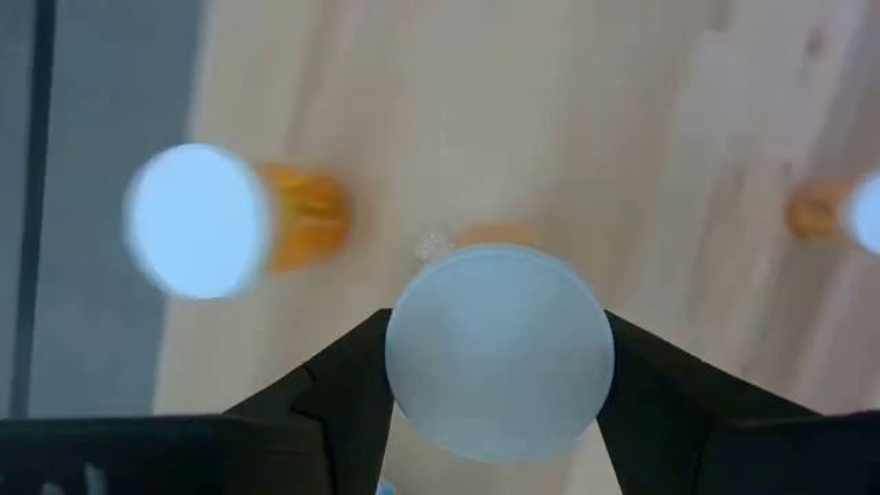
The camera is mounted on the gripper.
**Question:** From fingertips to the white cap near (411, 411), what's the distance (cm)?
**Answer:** It's 2.8 centimetres.

